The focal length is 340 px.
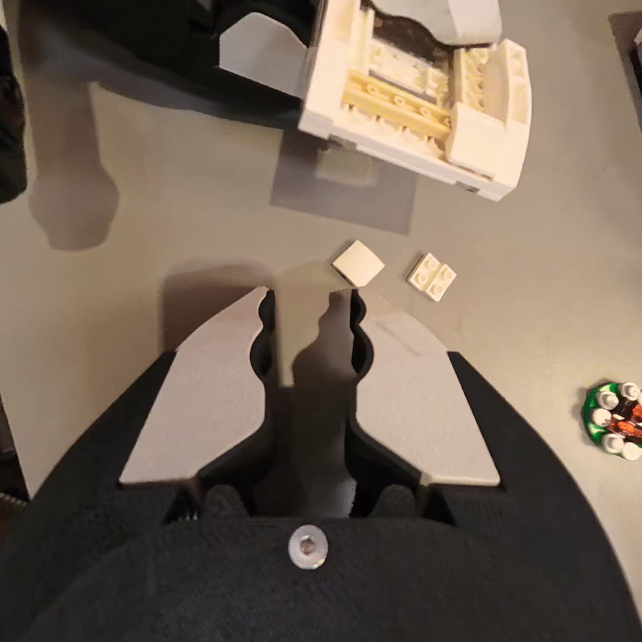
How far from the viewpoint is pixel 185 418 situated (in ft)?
0.244

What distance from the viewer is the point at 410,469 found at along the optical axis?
65 mm

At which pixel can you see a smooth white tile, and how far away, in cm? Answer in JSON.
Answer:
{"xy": [356, 263], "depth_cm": 15.4}

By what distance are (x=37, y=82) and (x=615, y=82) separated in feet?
0.941

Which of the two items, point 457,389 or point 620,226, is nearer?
point 457,389

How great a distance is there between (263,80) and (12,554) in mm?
154

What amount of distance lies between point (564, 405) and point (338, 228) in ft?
0.428

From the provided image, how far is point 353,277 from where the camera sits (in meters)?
0.153

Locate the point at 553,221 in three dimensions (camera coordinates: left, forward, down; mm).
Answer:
(-113, 164, -49)

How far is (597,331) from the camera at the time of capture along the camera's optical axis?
0.160 metres

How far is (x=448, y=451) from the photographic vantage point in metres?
0.068

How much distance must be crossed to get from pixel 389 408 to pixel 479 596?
1.41 inches

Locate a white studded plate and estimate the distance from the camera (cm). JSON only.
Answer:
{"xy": [430, 276], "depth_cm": 15.6}

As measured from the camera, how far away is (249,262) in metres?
0.152

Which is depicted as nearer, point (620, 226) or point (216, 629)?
point (216, 629)

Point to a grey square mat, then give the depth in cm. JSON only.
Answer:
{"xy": [349, 188], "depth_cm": 15.9}

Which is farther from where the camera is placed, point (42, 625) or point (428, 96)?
point (428, 96)

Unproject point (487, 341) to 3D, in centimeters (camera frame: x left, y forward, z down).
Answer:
(-7.6, 15.6, 0.9)

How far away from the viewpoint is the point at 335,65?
8.0 centimetres

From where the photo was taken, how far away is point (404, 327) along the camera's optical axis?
104 mm
